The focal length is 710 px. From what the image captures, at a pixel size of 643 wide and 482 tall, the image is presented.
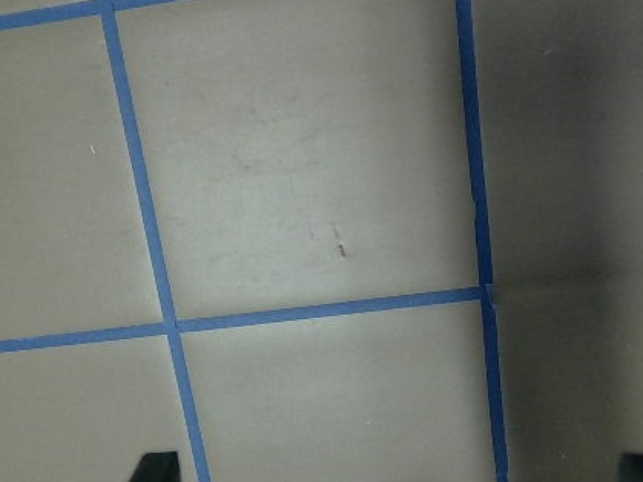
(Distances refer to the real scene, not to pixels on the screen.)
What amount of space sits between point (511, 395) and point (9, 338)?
0.395 metres

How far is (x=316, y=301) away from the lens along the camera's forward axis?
0.535m

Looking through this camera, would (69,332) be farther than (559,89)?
Yes

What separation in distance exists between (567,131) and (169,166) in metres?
0.282

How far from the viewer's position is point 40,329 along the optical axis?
56.0 cm

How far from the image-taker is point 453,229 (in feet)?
1.676

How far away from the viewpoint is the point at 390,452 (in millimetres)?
562

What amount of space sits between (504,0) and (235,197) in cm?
22.9

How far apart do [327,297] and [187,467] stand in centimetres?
18.9

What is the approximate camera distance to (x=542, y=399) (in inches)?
21.23

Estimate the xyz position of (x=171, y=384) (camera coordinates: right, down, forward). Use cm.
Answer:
(-11.9, 11.4, 56.3)

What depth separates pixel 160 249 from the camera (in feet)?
1.754

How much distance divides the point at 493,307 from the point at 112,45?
332 mm

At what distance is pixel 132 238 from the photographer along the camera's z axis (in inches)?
21.04

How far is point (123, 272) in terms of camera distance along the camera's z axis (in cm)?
54.2

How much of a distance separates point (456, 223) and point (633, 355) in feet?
0.544

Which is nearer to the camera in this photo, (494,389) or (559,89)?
(559,89)

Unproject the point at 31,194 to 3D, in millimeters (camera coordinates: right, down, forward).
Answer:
(-216, -35, 532)

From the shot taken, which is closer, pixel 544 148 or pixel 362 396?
pixel 544 148

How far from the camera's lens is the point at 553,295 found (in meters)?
0.517

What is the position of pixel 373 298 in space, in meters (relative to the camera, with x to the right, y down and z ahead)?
(0.039, 0.043, 0.530)
